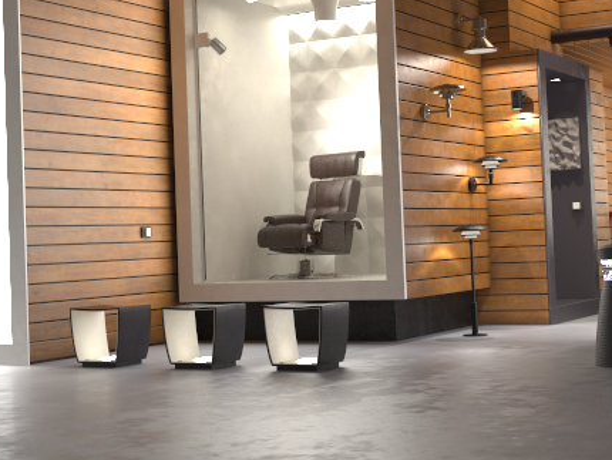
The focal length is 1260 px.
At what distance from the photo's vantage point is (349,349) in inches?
352

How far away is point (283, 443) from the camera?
489 cm

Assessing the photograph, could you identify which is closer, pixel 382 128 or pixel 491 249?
pixel 382 128

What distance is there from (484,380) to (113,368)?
2702 millimetres

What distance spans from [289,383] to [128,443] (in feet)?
6.50

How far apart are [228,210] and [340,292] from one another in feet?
5.26

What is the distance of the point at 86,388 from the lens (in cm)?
714

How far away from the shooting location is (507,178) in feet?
34.9

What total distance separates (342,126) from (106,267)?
9.51 feet

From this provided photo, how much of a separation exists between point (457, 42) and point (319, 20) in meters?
1.18

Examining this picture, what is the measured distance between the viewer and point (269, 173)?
11.2m

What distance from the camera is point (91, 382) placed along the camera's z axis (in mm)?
7429

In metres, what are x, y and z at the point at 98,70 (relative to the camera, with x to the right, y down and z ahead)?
(-1.56, -1.20, 9.49)

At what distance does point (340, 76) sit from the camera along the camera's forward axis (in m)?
11.4

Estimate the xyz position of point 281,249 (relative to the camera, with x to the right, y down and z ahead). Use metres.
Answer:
(-0.21, 0.17, 10.73)

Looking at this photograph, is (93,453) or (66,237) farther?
(66,237)

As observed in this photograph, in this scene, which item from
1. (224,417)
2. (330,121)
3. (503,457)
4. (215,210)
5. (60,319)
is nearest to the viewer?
(503,457)

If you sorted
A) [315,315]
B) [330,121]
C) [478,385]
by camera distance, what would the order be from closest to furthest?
[478,385], [315,315], [330,121]

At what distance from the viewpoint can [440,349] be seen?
8647mm

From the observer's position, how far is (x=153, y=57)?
1012 centimetres

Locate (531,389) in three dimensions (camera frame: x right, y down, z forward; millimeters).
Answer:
(1116, 787, 6255)

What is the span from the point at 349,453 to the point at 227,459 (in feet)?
1.45

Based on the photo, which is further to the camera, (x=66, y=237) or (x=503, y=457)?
(x=66, y=237)
